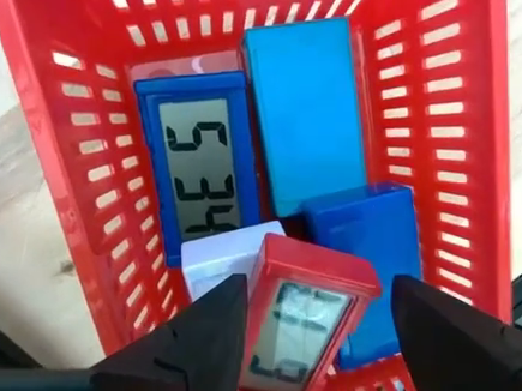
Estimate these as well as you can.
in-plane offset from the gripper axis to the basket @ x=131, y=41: Left 6.3 cm and up 6.8 cm
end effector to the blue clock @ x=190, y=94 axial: 4.9 cm
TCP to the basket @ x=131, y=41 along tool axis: 5.2 cm
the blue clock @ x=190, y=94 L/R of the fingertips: Left
